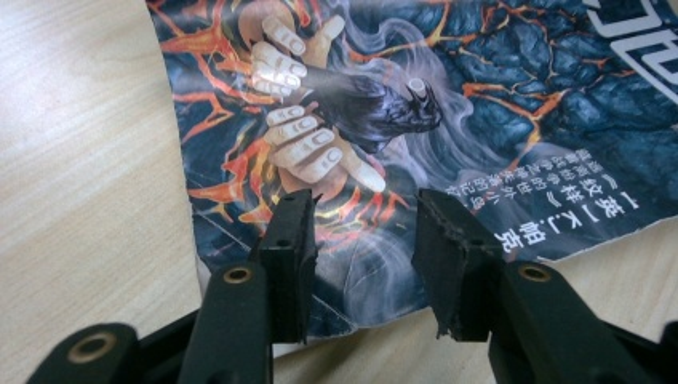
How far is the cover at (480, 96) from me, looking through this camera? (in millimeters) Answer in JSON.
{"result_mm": 151}
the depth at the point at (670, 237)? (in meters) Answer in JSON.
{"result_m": 0.129}
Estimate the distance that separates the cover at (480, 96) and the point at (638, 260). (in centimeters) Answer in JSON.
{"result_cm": 8.5}
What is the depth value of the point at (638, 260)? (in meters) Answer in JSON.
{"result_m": 0.124}
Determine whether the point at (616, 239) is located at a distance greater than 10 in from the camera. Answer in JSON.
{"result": false}
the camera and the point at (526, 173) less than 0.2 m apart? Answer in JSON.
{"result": true}
